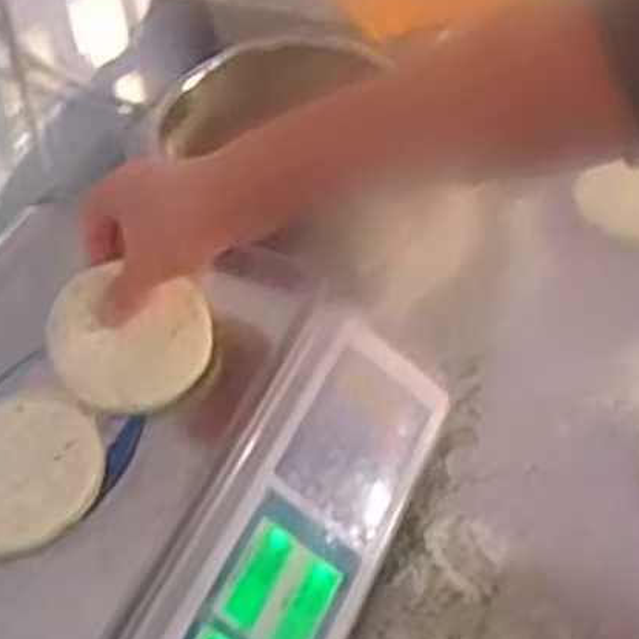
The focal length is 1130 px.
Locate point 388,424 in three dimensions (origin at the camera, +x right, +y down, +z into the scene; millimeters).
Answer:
(46, 68, 750)

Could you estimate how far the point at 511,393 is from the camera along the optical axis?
81.6cm

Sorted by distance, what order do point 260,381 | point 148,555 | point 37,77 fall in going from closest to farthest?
point 148,555
point 260,381
point 37,77

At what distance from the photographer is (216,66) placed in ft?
2.879

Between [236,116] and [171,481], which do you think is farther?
[236,116]

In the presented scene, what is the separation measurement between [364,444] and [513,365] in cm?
15.4

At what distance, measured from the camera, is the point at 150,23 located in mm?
979

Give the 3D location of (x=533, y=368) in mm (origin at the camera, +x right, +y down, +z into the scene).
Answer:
(156, 36, 824)

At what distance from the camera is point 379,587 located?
0.721 meters

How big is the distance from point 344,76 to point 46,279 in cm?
31.1

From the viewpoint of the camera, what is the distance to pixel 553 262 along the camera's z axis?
0.851 metres

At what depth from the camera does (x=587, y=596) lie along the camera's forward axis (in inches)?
27.93

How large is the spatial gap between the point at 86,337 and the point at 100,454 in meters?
0.071

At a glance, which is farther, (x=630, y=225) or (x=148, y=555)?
(x=630, y=225)

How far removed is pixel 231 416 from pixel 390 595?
0.150m

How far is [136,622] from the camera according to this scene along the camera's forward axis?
2.048ft

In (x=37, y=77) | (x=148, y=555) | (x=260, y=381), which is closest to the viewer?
(x=148, y=555)

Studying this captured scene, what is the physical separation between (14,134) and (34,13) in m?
0.097

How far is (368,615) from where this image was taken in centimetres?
71.2

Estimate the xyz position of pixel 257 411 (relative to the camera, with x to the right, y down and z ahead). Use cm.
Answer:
(-3.8, 5.7, 71.0)

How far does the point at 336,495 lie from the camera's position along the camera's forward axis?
71.0cm

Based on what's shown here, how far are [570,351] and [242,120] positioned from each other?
1.027ft

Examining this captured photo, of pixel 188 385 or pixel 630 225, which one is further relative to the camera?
pixel 630 225
